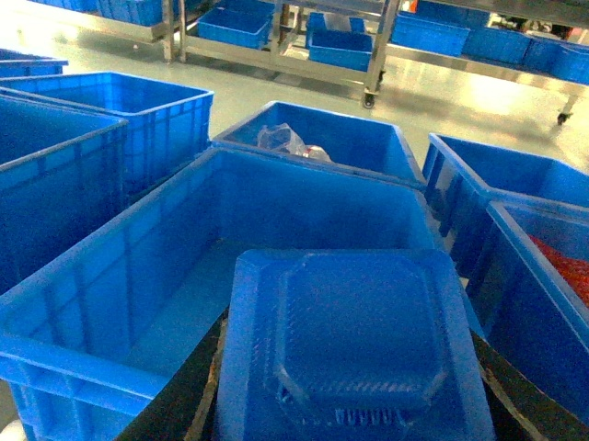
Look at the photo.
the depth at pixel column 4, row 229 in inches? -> 16.1 in
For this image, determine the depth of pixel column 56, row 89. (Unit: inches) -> 33.6 in
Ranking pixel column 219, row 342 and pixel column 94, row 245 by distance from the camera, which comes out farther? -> pixel column 94, row 245
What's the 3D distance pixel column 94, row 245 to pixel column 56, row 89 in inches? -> 30.1 in
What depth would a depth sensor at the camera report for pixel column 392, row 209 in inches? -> 22.3 in
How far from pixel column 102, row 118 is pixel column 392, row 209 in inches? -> 19.8 in
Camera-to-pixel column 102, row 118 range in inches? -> 24.5 in
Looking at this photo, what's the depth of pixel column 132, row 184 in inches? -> 27.8 in
